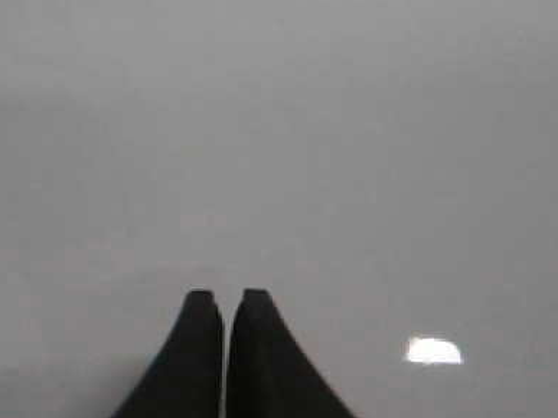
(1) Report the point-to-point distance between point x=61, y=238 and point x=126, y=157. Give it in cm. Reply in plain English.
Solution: The distance is about 2.1 centimeters.
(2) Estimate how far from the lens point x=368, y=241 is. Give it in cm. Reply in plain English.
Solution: 14.4 centimeters or so.
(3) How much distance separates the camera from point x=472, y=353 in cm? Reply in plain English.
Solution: 14.3 centimeters from the camera.
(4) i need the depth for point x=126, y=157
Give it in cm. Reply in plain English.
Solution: Roughly 14.2 centimeters.
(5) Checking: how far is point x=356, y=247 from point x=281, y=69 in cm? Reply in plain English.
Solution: ~3.9 centimeters
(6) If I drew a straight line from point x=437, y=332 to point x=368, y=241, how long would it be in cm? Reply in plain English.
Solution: Around 2.1 centimeters, point to point.
